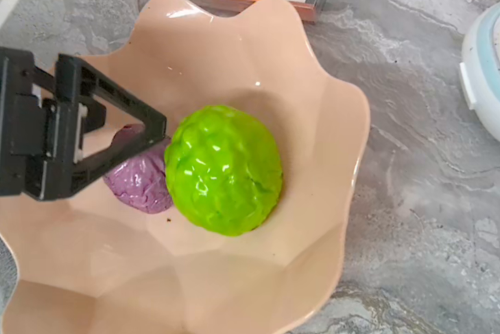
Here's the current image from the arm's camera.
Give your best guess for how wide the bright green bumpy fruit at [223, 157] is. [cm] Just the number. 7.2
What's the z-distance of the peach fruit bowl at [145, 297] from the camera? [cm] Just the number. 29.6
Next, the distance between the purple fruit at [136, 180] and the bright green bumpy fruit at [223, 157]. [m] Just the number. 0.070
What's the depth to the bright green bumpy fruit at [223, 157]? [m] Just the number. 0.265
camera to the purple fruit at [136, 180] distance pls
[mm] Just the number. 301
